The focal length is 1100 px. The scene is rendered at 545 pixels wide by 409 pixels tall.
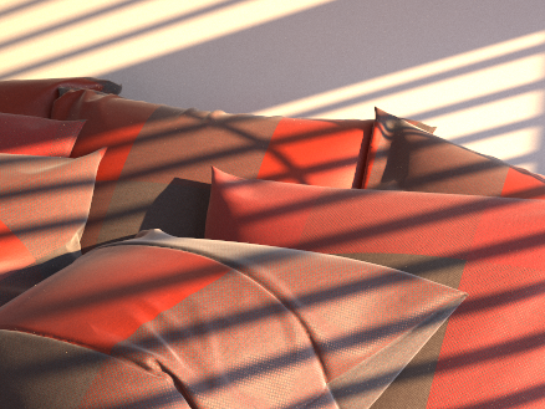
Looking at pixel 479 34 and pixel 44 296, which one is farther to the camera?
pixel 479 34

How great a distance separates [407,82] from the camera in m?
2.26

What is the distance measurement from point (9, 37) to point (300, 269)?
134 cm

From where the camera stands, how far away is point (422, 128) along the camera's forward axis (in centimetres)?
213

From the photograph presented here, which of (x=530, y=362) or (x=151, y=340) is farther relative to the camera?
(x=530, y=362)

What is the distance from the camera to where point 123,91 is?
8.16 ft

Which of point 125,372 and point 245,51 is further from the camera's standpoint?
point 245,51

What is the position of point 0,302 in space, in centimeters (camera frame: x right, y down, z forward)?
(-43, 16, 175)

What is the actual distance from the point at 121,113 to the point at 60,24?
0.45m

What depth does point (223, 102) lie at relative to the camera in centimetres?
241

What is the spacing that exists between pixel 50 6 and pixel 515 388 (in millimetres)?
1511

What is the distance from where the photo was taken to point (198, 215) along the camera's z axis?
1.97 m

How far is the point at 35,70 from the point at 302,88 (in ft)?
2.09

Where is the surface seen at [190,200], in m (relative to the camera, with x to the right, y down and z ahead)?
(-0.14, 0.00, 1.99)

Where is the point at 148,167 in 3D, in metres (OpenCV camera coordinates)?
(-0.23, -0.07, 2.06)

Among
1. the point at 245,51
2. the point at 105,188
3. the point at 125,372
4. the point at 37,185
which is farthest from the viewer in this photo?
the point at 245,51

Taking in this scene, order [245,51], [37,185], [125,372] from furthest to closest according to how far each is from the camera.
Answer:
[245,51], [37,185], [125,372]

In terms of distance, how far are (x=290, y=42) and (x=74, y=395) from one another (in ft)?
4.01

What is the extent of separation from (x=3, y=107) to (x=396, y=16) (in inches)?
31.9

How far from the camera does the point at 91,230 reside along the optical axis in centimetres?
202

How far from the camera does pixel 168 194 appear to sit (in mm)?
2007

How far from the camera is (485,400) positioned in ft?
4.77

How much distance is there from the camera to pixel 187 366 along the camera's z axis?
52.4 inches
